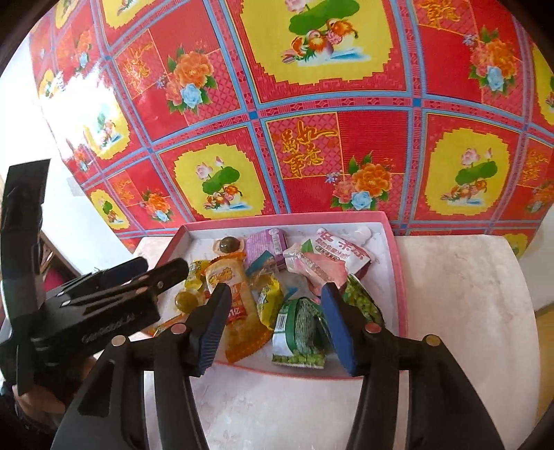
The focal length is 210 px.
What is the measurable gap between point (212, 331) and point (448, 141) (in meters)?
0.233

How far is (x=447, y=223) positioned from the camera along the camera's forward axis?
0.201 metres

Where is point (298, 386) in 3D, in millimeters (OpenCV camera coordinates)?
(18, 130, 143)

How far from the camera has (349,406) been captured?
0.119 metres

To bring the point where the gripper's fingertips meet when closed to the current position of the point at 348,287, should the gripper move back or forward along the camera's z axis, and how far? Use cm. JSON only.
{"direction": "forward", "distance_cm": 3.3}

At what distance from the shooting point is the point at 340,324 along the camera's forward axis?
0.265ft

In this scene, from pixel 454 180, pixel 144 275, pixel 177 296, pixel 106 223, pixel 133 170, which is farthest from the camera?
pixel 106 223

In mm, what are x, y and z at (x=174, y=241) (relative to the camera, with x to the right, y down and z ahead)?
(-151, 15, 284)

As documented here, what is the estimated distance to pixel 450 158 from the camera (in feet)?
0.484

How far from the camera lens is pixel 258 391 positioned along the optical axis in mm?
146

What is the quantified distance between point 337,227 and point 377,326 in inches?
7.05

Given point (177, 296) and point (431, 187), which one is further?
point (177, 296)

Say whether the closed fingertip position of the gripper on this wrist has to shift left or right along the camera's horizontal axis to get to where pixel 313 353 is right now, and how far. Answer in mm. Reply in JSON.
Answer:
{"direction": "right", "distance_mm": 24}

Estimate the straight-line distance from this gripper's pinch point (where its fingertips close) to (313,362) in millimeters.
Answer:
64

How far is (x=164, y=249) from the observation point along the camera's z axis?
0.325 metres

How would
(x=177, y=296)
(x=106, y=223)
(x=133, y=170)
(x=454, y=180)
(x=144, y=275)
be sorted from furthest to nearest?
1. (x=106, y=223)
2. (x=133, y=170)
3. (x=177, y=296)
4. (x=454, y=180)
5. (x=144, y=275)

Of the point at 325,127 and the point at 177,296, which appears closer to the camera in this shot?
the point at 325,127

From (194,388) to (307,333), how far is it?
0.431ft

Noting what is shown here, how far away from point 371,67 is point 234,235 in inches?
10.18

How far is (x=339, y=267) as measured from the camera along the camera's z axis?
0.184 meters

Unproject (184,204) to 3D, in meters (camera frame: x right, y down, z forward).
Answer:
(-0.134, -0.039, 0.283)

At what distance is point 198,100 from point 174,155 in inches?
3.19

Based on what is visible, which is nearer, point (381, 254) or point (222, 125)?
point (222, 125)

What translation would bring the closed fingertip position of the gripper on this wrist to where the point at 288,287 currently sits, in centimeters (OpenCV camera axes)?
(0.8, 1.5, 6.1)

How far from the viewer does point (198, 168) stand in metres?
0.232

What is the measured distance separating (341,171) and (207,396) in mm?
256

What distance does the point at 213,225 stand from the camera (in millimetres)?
291
